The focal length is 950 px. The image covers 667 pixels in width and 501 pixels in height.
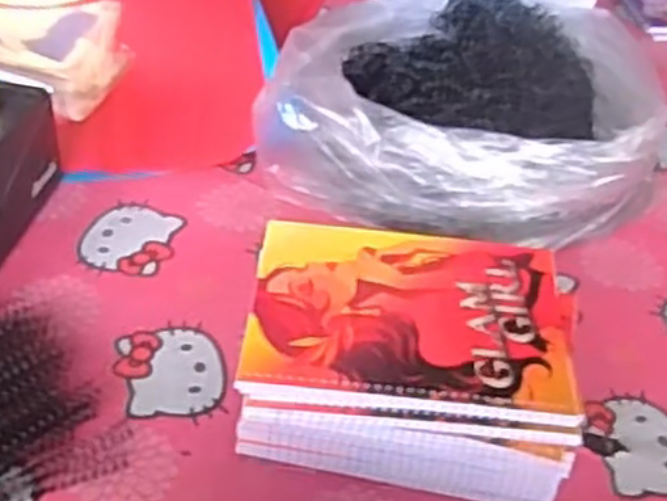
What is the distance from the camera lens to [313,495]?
0.604m

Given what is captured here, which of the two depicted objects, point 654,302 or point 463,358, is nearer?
point 463,358

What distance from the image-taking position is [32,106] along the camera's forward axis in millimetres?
746

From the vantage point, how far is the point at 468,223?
2.491 ft

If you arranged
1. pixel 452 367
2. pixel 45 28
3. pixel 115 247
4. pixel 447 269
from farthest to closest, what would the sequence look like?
pixel 45 28 → pixel 115 247 → pixel 447 269 → pixel 452 367

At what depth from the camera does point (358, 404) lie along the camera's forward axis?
556 mm

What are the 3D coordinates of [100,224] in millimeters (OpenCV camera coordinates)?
(-189, -21, 777)

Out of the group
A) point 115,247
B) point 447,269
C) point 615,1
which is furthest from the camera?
point 615,1

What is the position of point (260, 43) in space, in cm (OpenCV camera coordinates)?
(-7.3, -20.4, 93.6)

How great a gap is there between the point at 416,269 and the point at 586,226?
0.213 m

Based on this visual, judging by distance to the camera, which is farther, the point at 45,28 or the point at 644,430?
the point at 45,28

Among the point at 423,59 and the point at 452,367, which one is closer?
the point at 452,367

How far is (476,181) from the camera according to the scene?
2.344 feet

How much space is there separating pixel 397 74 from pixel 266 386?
1.100ft

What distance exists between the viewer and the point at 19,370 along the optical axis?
0.625 m

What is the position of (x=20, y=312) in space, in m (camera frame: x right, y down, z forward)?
(-0.226, 0.045, 0.695)

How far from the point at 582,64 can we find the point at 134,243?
398 millimetres

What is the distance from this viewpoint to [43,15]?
1020 millimetres

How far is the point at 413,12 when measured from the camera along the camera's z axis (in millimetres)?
800

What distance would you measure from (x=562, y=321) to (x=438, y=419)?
115 mm

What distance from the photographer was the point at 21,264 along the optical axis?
0.734m

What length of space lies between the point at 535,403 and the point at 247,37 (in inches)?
20.83

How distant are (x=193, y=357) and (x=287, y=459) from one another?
11.3 cm
